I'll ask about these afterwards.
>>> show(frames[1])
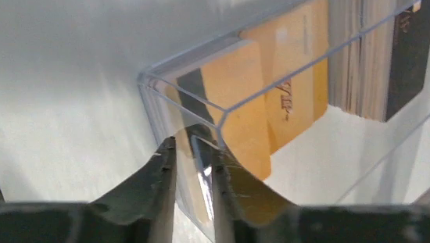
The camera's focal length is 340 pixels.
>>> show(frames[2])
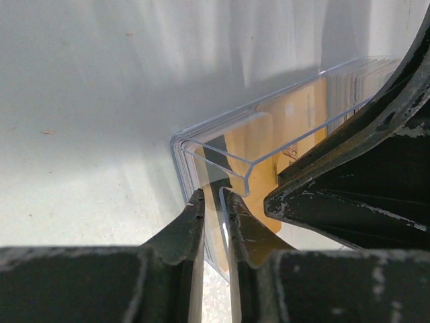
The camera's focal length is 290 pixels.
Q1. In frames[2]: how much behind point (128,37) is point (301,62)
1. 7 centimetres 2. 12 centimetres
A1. 1. 7 centimetres

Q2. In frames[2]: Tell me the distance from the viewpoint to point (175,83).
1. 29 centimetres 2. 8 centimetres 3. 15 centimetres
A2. 3. 15 centimetres

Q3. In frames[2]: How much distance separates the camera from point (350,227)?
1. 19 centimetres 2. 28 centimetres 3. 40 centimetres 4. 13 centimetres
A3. 4. 13 centimetres

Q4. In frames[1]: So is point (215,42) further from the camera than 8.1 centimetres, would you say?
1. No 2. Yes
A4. 2. Yes

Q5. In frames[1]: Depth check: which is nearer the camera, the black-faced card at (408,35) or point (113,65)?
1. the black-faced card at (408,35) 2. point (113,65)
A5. 2. point (113,65)

